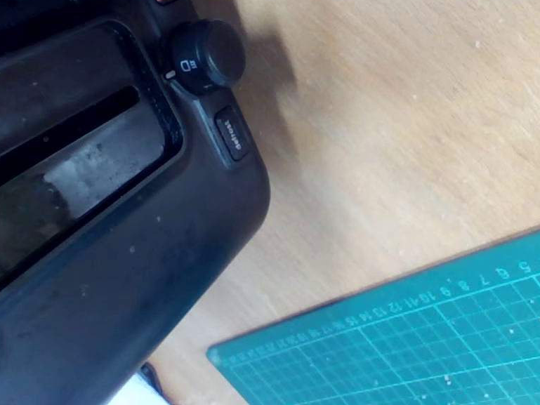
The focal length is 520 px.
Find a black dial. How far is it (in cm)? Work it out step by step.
Pixel: (206, 41)
Endpoints: (171, 52), (245, 62)
Span in pixels = sqrt((245 - 171)^2 + (62 - 52)^2) = 75 px
Actual span: about 3.8 cm
Distance = focal length * actual span / span in pixels = 520 * 3.8 / 75 = 26.3 cm
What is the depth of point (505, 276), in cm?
32.4
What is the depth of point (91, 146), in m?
0.220
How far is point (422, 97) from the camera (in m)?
0.296
